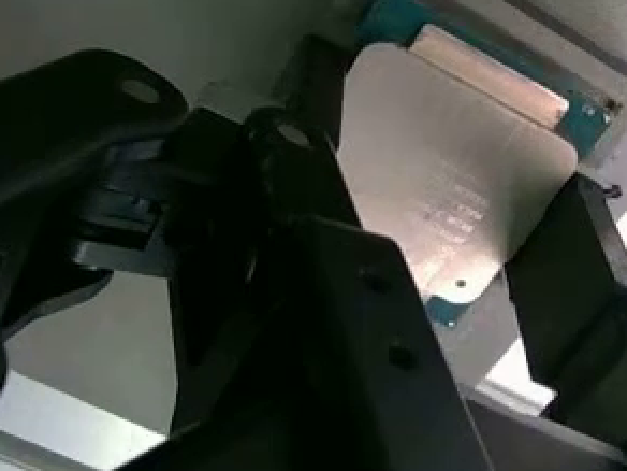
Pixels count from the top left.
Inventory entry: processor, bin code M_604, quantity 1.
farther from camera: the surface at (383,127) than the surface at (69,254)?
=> Yep
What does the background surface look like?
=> It is a plain greyish surface, with brighter white areas near the bottom.
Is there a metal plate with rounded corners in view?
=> Yes, there is.
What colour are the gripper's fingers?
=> The gripper's fingers are black.
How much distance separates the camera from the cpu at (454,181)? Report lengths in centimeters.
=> It's 14.2 cm away.
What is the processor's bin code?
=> The processor's bin code is M_604.
